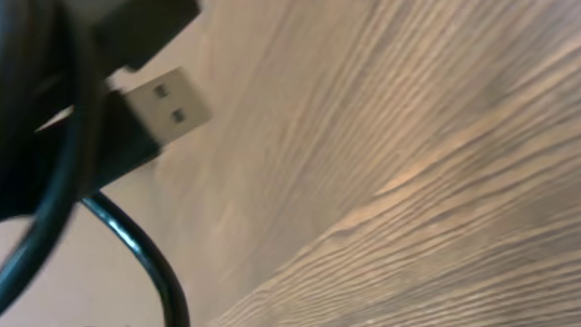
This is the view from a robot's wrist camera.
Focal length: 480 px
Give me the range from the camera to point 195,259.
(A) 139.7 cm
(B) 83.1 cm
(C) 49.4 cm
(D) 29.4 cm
B
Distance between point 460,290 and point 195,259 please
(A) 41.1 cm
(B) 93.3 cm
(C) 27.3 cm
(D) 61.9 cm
D
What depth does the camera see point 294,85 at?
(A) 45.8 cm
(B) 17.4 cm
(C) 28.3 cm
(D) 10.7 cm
A
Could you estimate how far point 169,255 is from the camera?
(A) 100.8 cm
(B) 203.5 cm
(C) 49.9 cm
A
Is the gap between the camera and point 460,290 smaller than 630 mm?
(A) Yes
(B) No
A
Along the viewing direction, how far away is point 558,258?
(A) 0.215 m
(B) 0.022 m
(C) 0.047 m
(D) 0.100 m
A
